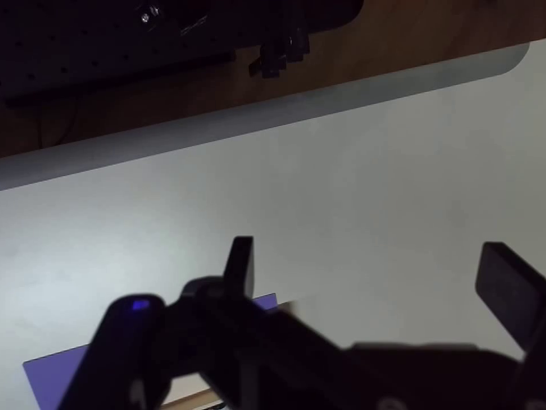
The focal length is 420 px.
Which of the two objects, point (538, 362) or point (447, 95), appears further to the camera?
point (447, 95)

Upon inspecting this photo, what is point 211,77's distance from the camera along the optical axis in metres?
1.21

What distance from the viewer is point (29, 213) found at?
1.623 feet

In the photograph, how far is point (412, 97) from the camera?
1.870 feet

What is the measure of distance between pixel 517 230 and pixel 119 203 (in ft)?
1.97

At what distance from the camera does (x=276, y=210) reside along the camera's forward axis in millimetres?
562

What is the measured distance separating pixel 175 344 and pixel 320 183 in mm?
468

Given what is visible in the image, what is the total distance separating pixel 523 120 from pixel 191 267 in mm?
534

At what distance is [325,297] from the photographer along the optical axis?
0.61 meters

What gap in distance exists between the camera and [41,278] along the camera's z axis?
513 millimetres

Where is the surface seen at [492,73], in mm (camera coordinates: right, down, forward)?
(318, -190, 594)

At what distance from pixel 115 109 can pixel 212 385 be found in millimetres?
1174

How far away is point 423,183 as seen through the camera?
0.60m

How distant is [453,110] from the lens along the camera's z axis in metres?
0.59

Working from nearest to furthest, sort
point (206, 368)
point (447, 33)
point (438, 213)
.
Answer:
point (206, 368) → point (438, 213) → point (447, 33)

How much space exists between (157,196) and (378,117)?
0.31 metres

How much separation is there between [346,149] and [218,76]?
0.76 meters

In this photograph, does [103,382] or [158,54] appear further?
[158,54]

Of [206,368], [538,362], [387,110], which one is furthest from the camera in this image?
[387,110]

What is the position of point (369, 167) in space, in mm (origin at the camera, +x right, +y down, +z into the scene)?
(136, -53, 579)

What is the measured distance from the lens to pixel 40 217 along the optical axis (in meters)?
0.50

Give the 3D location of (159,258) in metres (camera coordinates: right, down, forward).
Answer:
(-0.145, 0.068, 0.540)
